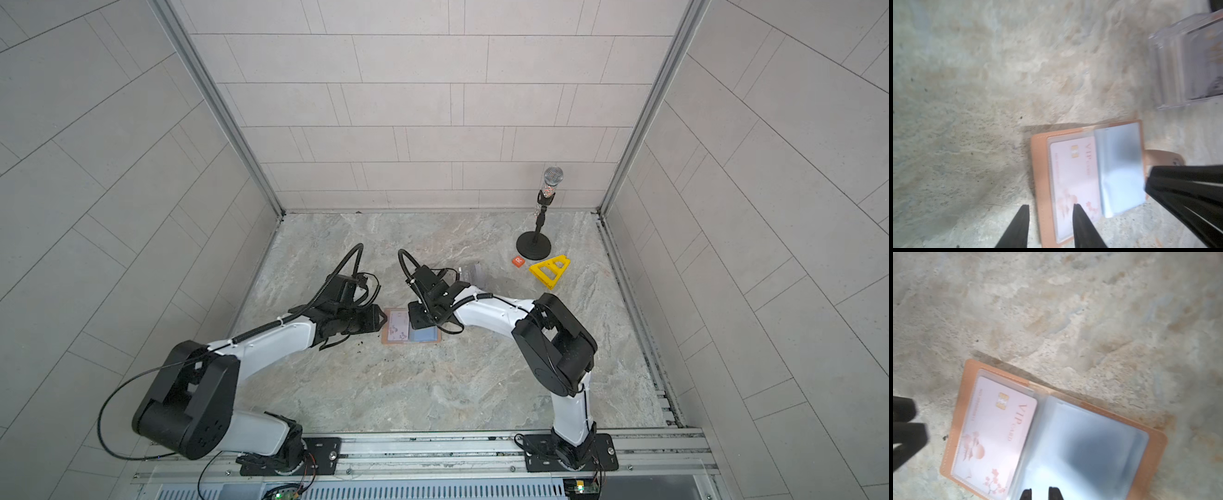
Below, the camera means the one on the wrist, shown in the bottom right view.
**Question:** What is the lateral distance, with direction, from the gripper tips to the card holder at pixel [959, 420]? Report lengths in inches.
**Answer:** Left 3.0 inches.

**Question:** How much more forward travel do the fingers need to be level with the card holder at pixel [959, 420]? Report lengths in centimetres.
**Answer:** 8.1 centimetres.

